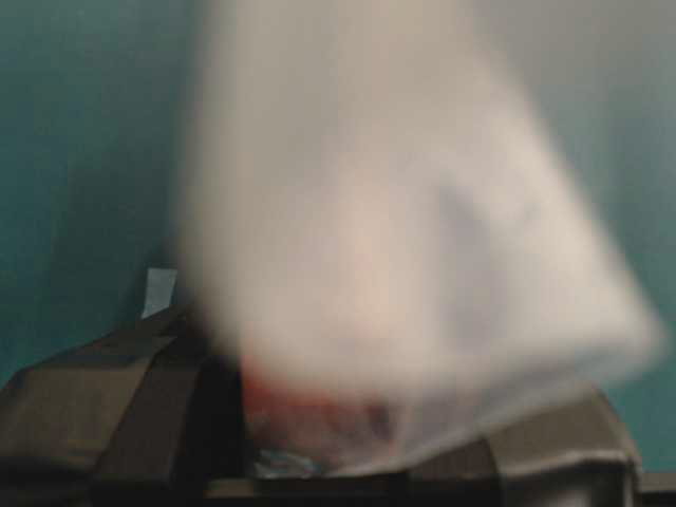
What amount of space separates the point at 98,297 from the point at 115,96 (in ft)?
0.184

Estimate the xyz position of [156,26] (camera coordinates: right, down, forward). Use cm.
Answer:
(-4.7, -6.1, 18.5)

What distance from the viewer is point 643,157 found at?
0.577 ft

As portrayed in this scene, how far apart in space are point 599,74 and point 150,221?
0.416 feet

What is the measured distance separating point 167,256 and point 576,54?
12.4 centimetres

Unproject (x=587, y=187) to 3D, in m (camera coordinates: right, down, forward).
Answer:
(0.066, -0.016, 0.171)

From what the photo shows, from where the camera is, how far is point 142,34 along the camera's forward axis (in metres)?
0.184

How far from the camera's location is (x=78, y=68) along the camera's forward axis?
0.590 feet

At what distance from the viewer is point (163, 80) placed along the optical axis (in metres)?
0.178

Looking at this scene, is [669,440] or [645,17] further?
[645,17]

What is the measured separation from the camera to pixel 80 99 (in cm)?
17.5

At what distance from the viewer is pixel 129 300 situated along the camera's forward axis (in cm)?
15.9

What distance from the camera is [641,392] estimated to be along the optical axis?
0.149 metres

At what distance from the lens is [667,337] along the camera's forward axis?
15.5 cm

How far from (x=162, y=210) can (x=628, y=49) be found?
137mm

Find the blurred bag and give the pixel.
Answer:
(401, 211)
